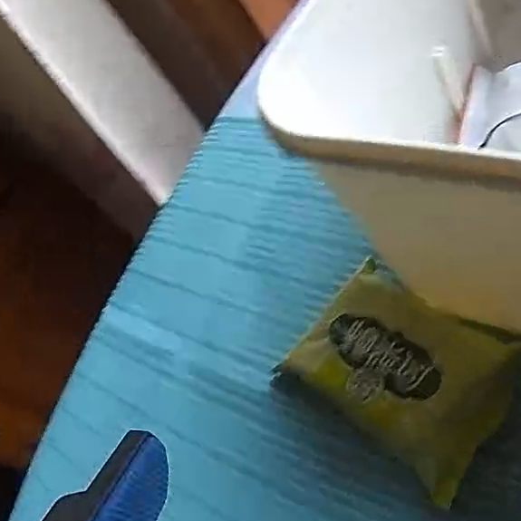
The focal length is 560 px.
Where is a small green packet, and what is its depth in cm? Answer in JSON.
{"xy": [416, 376], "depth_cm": 13.3}
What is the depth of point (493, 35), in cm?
18.7
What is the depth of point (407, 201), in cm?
9.9
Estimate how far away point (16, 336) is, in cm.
58.3
